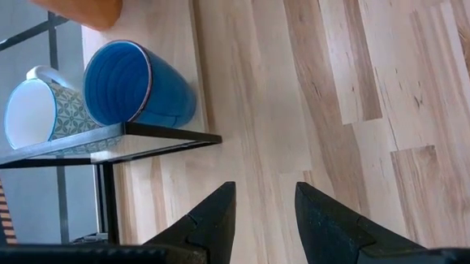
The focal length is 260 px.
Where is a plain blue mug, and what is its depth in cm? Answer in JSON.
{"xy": [138, 92], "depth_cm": 30.9}
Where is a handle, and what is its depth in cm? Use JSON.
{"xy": [45, 73], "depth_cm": 31.3}
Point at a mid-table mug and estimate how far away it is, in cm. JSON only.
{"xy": [47, 116], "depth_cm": 28.1}
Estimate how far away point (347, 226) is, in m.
0.069
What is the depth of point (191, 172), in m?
0.381
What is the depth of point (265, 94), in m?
0.350
